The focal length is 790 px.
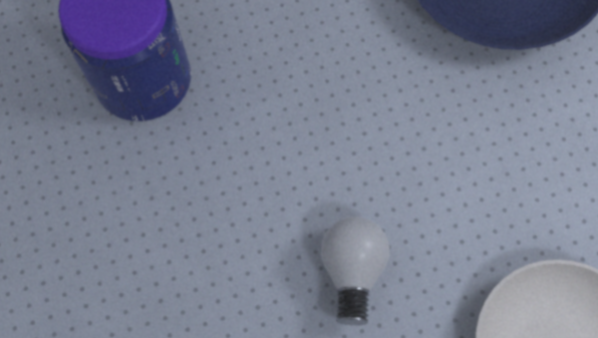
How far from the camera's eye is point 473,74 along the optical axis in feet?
2.395

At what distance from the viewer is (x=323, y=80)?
2.398 ft

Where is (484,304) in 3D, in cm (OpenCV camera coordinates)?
(14.6, 10.6, 62.1)

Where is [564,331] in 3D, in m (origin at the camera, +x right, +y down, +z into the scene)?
(0.215, 0.131, 0.638)

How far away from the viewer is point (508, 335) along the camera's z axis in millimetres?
637

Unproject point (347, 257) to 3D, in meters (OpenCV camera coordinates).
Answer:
(0.038, 0.069, 0.616)

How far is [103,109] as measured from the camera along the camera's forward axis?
725 millimetres

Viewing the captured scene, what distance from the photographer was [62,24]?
0.615 metres

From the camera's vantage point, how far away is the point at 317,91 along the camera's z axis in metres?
0.727

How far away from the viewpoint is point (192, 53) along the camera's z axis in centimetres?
74.4

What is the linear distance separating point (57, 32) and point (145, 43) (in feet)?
0.594

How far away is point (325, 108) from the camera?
721 mm

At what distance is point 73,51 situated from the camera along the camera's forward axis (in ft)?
2.056

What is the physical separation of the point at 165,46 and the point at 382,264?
244mm
